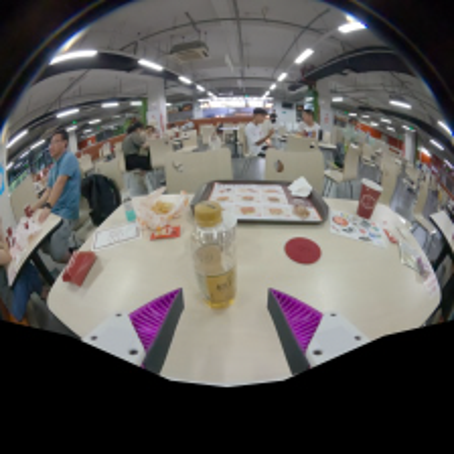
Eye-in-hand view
**Which way, left or right in the camera's view, would the bottle at (213, 238) move if kicked on the side turned toward the red cup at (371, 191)?**
left

**If a zoomed-in crop is centered on the red cup and I want it on the bottle at (213, 238) instead, which way do I slide the crop, left or right?**
left

**Which of the red cup or the bottle at (213, 238) could the wrist camera touch with a shorter straight move?**
the bottle

**Towing the red cup and the bottle at (213, 238) away from the lens together, is the bottle at (213, 238) the trailing one?**
yes

**Would panning the wrist camera slightly left bring the red coaster at (298, 250) nearer the image centre?**
no

